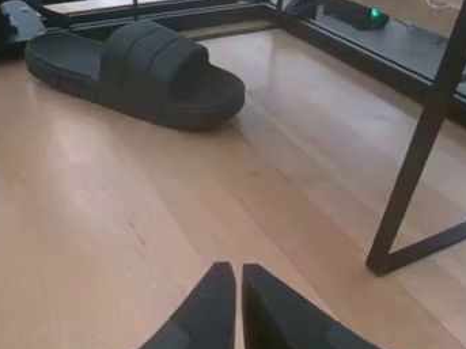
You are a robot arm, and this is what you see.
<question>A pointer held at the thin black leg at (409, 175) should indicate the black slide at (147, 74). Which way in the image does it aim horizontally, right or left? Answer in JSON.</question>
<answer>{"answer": "left"}</answer>
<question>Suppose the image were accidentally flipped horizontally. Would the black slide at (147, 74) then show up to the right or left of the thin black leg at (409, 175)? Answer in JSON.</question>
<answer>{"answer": "right"}</answer>
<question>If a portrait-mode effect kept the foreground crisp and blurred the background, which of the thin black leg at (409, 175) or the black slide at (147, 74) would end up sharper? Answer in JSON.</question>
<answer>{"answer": "the thin black leg"}</answer>
